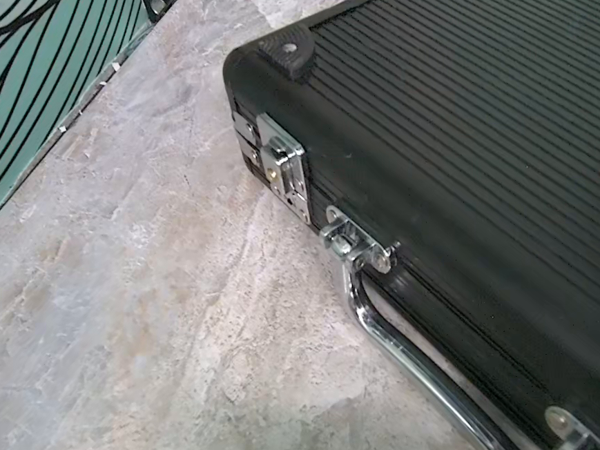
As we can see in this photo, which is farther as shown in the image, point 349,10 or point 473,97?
point 349,10

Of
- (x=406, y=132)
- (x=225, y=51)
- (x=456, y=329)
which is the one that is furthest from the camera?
(x=225, y=51)

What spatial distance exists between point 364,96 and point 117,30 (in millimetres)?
291

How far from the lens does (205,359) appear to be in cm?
19.8

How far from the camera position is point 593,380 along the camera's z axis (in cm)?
11.4

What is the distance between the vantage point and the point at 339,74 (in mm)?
201

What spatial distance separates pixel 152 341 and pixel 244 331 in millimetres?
39

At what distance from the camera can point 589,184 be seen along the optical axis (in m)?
0.15

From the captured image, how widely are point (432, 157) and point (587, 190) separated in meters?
0.05

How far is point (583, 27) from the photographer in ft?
0.68

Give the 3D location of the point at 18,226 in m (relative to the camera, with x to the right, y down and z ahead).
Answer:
(-0.135, 0.003, 0.259)

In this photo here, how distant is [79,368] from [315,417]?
0.335 feet

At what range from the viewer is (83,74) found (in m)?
0.39

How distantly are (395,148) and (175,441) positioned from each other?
0.13 m

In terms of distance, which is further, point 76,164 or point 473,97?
point 76,164

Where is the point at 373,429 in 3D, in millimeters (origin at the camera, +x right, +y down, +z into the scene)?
(28, 73, 167)

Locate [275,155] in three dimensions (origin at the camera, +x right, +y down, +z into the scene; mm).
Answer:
(-8, -25, 198)

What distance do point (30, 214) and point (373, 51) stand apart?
18.5 centimetres

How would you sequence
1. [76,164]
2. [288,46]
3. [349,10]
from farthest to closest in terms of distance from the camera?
[76,164] → [349,10] → [288,46]

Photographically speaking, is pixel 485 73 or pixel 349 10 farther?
pixel 349 10

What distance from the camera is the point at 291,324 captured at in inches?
7.96

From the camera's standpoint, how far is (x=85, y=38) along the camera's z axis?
1.275 feet

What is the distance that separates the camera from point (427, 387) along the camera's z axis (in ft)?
0.54
